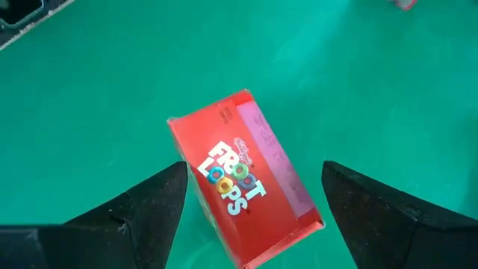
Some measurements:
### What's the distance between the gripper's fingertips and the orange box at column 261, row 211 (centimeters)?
approx. 1.7 centimetres

